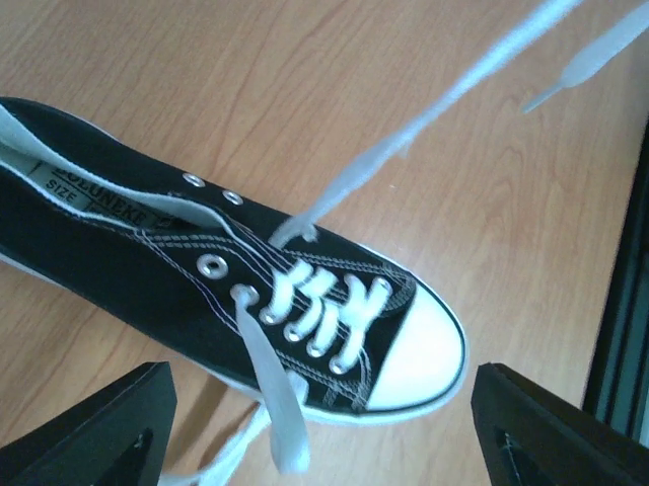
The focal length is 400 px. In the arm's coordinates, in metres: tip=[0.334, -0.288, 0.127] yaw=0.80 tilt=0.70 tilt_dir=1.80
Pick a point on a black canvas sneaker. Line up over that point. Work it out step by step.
Black canvas sneaker: pixel (178, 255)
Going straight down, the gripper lands at: (294, 373)
Gap right in the picture ≈ -0.031 m
Gap up in the picture ≈ 0.036 m
Picture right, in the arm's axes = (cos(yaw), sin(yaw)) = (cos(0.80), sin(0.80)) = (0.697, 0.717)
Picture up, in the arm's axes = (-sin(yaw), cos(yaw)) = (-0.717, 0.697)
Move = gap right * picture right + gap up * picture up = -0.031 * (0.697, 0.717) + 0.036 * (-0.717, 0.697) = (-0.047, 0.003) m
Target = tip + move = (0.334, -0.288) + (-0.047, 0.003) = (0.287, -0.285) m
Length of the move = sqrt((-0.047)^2 + 0.003^2) = 0.047 m
Lined up already (within 0.02 m)? 0.047 >= 0.02, so no
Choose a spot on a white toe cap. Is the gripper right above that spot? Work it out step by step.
White toe cap: pixel (424, 359)
Going straight down, the gripper lands at: (294, 373)
Gap right in the picture ≈ 0.089 m
Gap up in the picture ≈ -0.008 m (as if seen from straight overhead; perspective puts the point's pixel above the landing spot)
Picture right, in the arm's axes = (cos(yaw), sin(yaw)) = (cos(0.80), sin(0.80)) = (0.697, 0.717)
Picture up, in the arm's axes = (-sin(yaw), cos(yaw)) = (-0.717, 0.697)
Move = gap right * picture right + gap up * picture up = 0.089 * (0.697, 0.717) + (-0.008) * (-0.717, 0.697) = (0.068, 0.058) m
Target = tip + move = (0.334, -0.288) + (0.068, 0.058) = (0.402, -0.230) m
Length of the move = sqrt(0.068^2 + 0.058^2) = 0.089 m
Lined up (within 0.02 m)? 0.089 >= 0.02, so no
